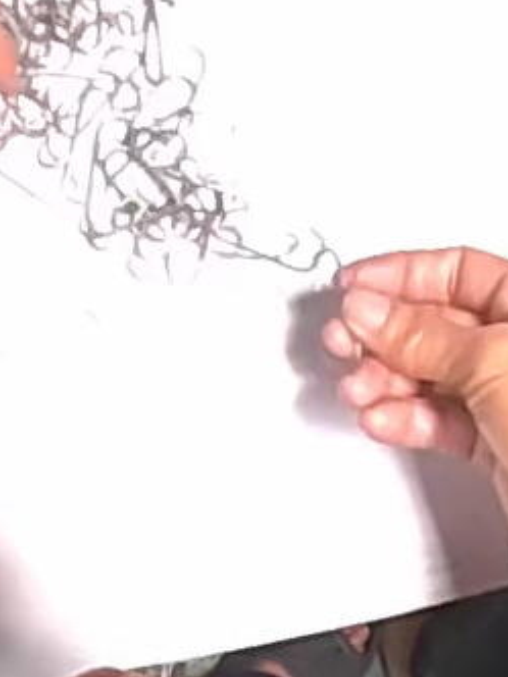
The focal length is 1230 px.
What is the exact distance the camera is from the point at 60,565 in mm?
419

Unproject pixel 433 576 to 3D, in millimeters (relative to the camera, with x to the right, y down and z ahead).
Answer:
(62, 83, 433)

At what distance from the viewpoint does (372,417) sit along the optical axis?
0.37 metres

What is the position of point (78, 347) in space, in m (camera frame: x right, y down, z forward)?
(-0.062, 0.003, 0.429)

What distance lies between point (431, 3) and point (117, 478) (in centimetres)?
21.6

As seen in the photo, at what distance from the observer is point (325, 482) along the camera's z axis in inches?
17.15

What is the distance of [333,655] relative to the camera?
1.15 meters

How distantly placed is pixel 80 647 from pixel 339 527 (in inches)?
3.91

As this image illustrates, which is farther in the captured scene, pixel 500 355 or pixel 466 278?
pixel 466 278

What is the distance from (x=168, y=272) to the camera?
1.442 feet

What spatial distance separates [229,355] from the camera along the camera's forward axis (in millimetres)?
438

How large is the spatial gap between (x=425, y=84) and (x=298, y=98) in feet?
0.16

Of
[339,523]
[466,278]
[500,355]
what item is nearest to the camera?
[500,355]

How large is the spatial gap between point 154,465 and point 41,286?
0.07 metres

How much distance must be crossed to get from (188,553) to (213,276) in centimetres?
9.9

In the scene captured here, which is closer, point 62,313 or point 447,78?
point 62,313

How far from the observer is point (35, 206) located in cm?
43.7

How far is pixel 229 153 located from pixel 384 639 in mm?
841

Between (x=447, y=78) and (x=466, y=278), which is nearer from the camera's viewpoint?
(x=466, y=278)

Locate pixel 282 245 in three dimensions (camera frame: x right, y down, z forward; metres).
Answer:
(0.010, -0.033, 0.444)

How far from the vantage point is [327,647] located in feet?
3.77

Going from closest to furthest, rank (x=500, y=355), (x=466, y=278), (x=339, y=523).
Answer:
(x=500, y=355) → (x=466, y=278) → (x=339, y=523)

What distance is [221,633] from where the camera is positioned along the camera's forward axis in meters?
0.43
